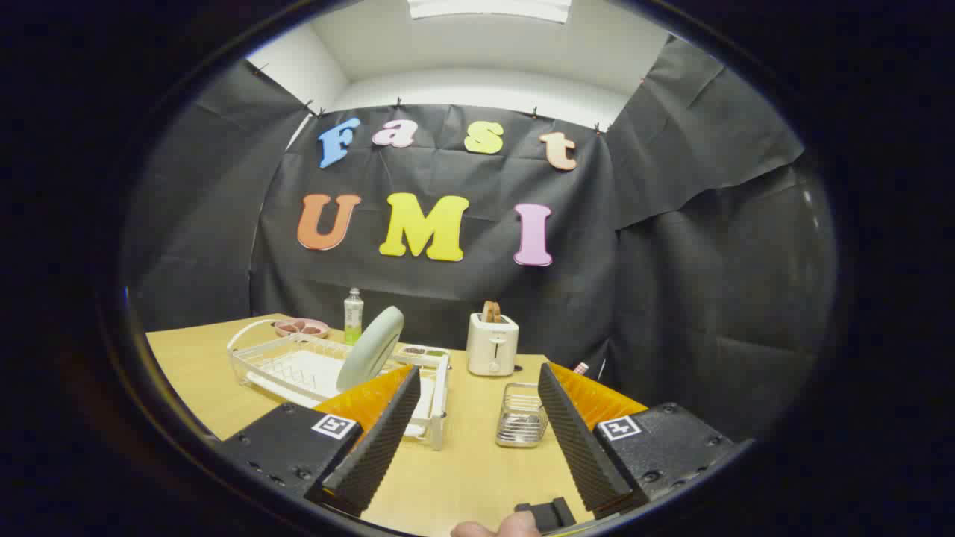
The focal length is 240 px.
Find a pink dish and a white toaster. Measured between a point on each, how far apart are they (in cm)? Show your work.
Pink dish: at (301, 327), depth ≈ 64.6 cm
White toaster: at (492, 343), depth ≈ 58.9 cm
Difference across the image ≈ 67.1 cm
Depth difference = 64.6 - 58.9 = 5.7 cm
Straight-line distance = √(difference across the image² + depth difference²) = √(67.1² + 5.7²) = 67.3 cm
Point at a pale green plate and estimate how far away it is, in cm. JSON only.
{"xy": [371, 348], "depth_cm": 30.0}
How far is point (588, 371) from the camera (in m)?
0.99
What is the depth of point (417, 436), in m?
0.28
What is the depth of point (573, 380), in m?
0.12
